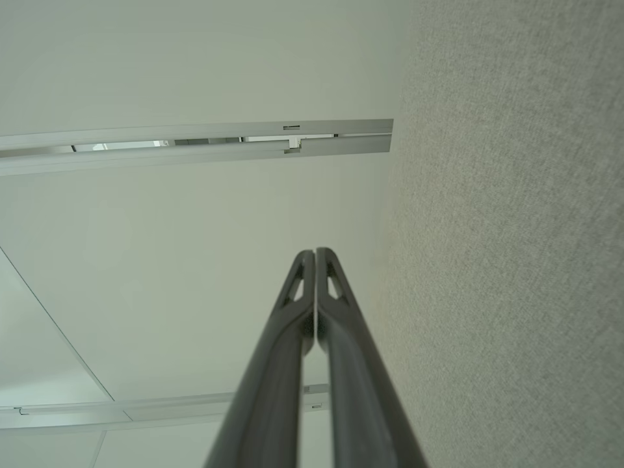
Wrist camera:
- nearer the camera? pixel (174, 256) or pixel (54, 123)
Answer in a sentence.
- That would be pixel (54, 123).
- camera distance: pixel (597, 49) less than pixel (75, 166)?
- Yes.
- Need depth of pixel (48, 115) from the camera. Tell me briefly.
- 63.1 cm or so.
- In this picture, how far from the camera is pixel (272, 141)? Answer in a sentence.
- That's 70.0 cm.
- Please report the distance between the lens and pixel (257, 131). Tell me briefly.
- 68.4 cm.
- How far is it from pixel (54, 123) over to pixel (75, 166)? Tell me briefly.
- roughly 9.5 cm
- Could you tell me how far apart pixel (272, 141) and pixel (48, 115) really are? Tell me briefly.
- approx 46.2 cm
